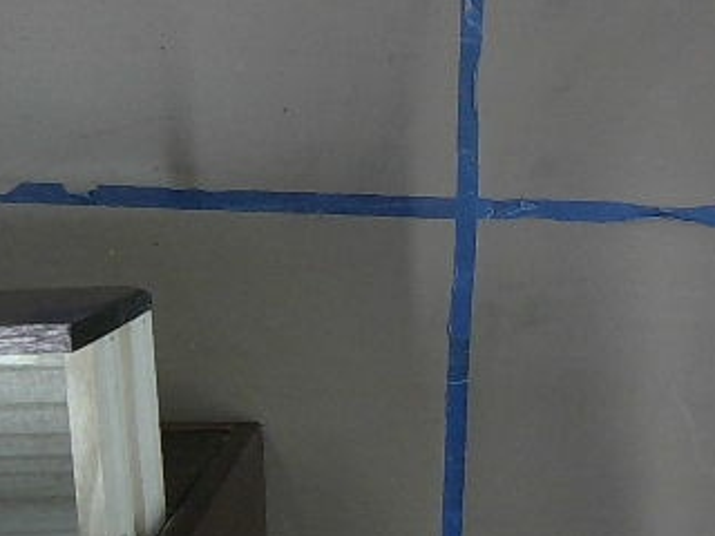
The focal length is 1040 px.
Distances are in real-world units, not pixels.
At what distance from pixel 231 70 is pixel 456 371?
17.7 centimetres

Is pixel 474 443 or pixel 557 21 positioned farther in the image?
pixel 474 443

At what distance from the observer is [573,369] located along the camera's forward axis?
19.41 inches

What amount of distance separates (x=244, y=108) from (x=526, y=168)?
5.28 inches

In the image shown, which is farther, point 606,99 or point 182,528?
point 606,99

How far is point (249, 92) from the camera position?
48.6 centimetres

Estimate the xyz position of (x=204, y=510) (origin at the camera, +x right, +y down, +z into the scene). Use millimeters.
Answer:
(-58, 93, 402)

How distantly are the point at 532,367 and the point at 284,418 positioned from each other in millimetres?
123

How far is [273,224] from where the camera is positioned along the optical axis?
0.495 m

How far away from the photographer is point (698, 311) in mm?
483

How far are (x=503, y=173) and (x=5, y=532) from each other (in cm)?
26.1

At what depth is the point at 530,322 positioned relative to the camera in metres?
0.491

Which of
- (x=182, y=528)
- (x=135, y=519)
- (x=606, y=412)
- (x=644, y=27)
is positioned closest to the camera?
(x=135, y=519)

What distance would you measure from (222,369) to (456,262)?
125 mm

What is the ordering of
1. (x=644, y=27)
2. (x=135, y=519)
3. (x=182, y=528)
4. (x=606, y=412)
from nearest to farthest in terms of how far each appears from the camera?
(x=135, y=519)
(x=182, y=528)
(x=644, y=27)
(x=606, y=412)

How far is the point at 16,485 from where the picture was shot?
34.8 cm

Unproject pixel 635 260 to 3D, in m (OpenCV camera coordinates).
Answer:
(0.131, -0.004, 0.482)

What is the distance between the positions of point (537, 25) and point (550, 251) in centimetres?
10.4

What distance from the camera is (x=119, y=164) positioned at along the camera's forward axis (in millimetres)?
497

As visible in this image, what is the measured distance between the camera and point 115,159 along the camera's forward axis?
19.56 inches

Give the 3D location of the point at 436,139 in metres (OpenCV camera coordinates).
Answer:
(0.037, -0.060, 0.481)

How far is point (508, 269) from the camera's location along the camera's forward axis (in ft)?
1.601

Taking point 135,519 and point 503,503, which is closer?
point 135,519
